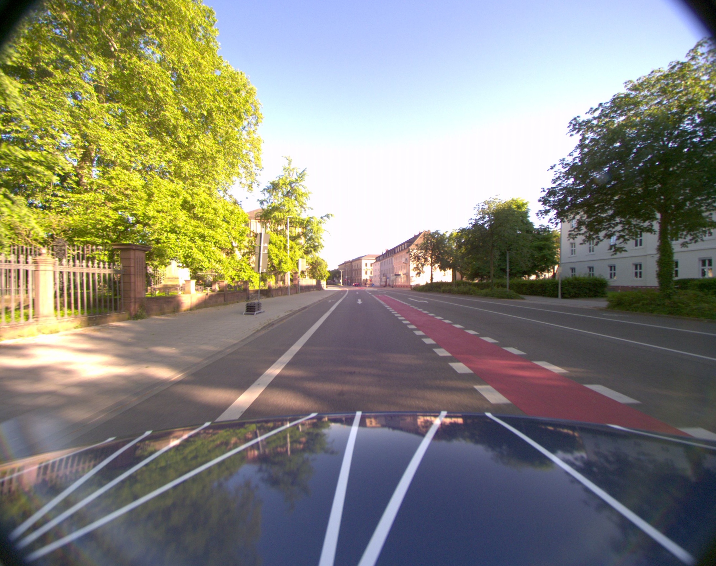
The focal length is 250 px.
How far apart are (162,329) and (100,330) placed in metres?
1.64

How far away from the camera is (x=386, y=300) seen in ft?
67.7

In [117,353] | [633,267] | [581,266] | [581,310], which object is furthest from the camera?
[581,266]

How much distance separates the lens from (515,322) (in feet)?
31.6

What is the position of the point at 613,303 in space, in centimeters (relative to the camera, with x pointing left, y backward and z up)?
(-1332, -1319, -94)

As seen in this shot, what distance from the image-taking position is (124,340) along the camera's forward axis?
271 inches

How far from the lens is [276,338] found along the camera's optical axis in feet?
25.5

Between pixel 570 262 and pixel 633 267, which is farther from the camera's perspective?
pixel 570 262

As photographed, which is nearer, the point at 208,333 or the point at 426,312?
the point at 208,333

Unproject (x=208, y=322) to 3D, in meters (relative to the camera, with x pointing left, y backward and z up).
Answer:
(5.82, -9.73, -1.41)

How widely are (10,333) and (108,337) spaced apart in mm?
1668

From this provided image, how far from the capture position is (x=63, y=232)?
32.7 ft

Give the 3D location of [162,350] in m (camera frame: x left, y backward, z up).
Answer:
(4.84, -6.18, -1.59)

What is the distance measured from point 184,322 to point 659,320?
18914mm

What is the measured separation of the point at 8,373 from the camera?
14.5ft

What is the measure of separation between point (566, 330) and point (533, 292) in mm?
21974

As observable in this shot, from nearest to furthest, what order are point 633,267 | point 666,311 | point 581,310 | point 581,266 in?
point 666,311 → point 581,310 → point 633,267 → point 581,266

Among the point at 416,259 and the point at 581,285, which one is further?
the point at 416,259

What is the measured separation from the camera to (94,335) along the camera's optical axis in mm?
7119

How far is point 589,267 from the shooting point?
124ft

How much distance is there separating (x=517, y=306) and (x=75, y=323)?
790 inches

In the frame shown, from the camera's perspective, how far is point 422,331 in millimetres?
8033

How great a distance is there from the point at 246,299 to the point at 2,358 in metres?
12.9
